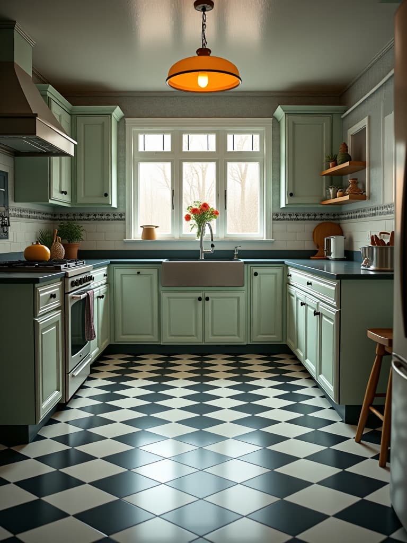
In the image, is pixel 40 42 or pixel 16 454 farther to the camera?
pixel 40 42

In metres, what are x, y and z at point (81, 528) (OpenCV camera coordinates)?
(-0.46, 0.97, 2.01)

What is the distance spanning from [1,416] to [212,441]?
45.8 inches

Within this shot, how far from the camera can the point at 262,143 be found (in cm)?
579

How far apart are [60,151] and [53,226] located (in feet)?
4.86

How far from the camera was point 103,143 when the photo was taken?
17.7 feet

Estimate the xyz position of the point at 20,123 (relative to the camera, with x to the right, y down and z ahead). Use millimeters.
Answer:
(-1181, -959, 3445)

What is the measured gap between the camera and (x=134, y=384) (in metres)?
4.10

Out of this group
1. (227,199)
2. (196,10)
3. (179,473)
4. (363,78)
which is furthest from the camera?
(227,199)

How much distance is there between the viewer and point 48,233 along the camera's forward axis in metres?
5.38

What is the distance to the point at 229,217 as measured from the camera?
5.82 meters

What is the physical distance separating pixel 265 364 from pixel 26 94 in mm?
2945

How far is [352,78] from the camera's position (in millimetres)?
5172

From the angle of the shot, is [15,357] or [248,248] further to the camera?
[248,248]

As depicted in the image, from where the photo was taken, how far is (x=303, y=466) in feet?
8.48

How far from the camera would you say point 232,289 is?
5129 millimetres

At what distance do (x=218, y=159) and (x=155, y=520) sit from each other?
4.33m

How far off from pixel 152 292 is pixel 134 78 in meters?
2.11

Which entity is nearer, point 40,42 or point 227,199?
point 40,42

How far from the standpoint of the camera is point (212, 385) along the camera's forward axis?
405cm

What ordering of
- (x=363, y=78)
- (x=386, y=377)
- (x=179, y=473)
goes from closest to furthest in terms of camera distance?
(x=179, y=473)
(x=386, y=377)
(x=363, y=78)

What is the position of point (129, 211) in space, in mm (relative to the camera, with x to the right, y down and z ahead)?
(-805, -645, 5758)

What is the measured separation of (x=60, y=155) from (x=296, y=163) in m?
2.37
